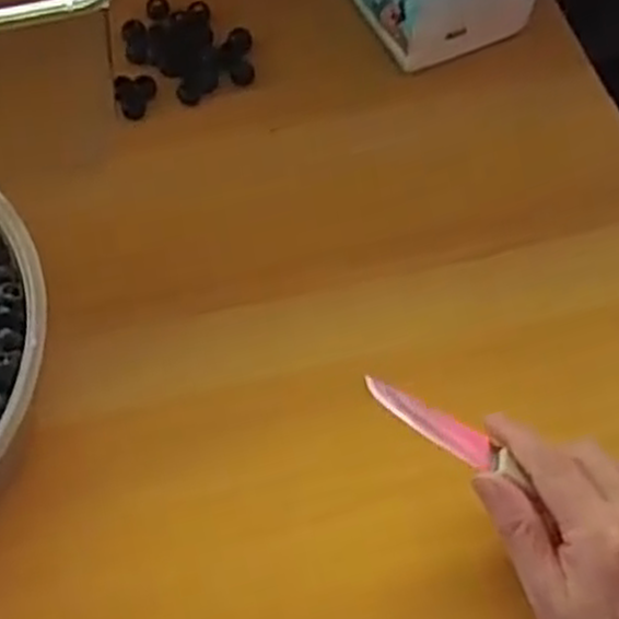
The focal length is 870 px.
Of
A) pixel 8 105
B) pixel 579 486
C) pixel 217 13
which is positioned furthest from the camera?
pixel 217 13

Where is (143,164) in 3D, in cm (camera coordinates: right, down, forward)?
(-10.7, -9.4, 55.9)

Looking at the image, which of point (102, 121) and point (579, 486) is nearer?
point (579, 486)

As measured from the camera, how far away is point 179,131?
0.56 metres

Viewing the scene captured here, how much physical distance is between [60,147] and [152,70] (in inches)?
3.15

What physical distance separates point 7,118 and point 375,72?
243 mm

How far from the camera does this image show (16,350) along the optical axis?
39.0 centimetres

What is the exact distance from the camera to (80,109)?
1.815 feet

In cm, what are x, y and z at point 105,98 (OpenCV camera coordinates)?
(-13.2, -13.6, 55.5)

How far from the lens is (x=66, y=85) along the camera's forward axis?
55.1cm

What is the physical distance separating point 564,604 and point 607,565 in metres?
0.03

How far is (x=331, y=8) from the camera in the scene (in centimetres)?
60.2

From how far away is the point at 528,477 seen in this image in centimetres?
40.3

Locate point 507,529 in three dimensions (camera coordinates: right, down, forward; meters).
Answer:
(0.087, 0.097, 0.395)

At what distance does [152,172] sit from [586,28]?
0.74 meters

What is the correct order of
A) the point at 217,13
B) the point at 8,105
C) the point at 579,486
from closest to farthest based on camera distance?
the point at 579,486 < the point at 8,105 < the point at 217,13

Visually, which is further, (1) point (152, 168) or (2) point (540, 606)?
(1) point (152, 168)

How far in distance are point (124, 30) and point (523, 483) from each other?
1.300 ft

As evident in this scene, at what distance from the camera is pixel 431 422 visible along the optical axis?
0.42 m

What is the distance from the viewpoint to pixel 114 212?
55.2 cm

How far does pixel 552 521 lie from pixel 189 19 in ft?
1.33

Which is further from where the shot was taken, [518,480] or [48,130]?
[48,130]

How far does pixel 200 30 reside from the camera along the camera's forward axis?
1.946ft
